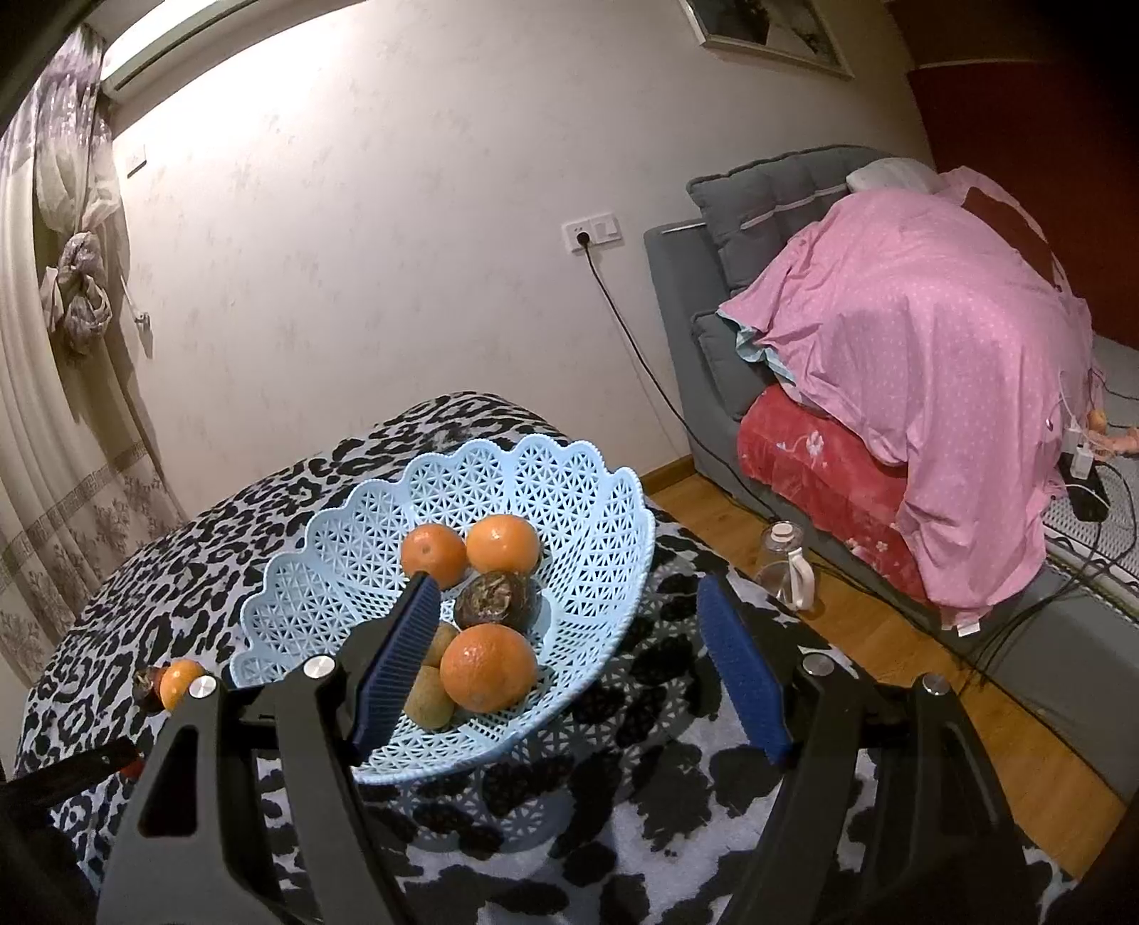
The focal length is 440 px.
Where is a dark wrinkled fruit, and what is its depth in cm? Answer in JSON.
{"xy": [504, 598], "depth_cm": 19.4}
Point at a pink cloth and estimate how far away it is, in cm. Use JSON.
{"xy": [903, 316], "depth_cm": 59.1}
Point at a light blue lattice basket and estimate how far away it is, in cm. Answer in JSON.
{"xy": [591, 518], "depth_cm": 22.5}
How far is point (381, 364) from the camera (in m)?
1.12
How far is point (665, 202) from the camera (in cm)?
121.2
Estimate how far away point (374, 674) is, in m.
0.07
